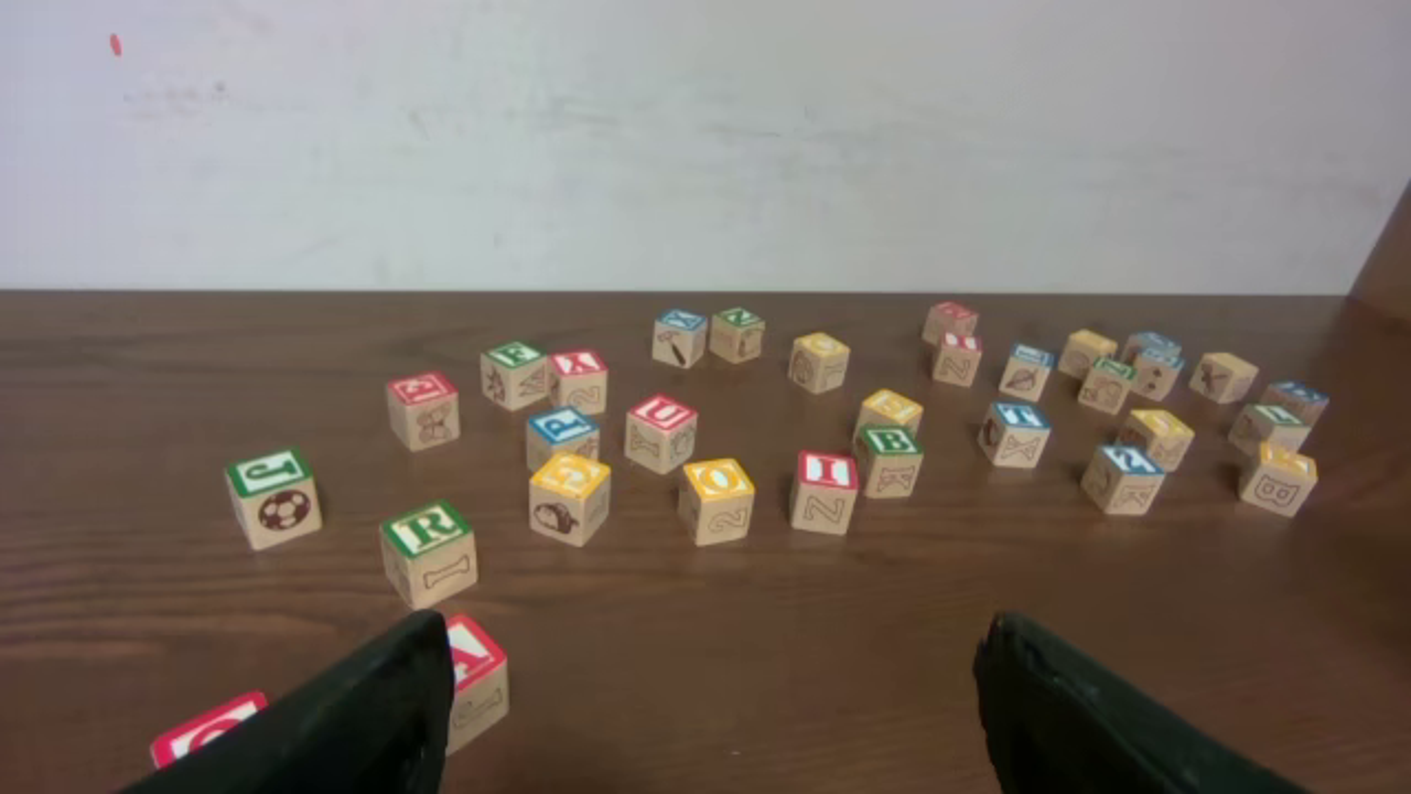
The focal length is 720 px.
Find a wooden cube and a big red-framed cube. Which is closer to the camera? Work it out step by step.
Wooden cube: pixel (272, 486), depth ≈ 31.8 cm
Big red-framed cube: pixel (658, 444), depth ≈ 40.0 cm
Compare the depths: 31.8 < 40.0
Closer to the camera: wooden cube
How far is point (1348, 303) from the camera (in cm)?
86.4
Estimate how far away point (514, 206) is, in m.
0.571
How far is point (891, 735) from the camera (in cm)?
28.2
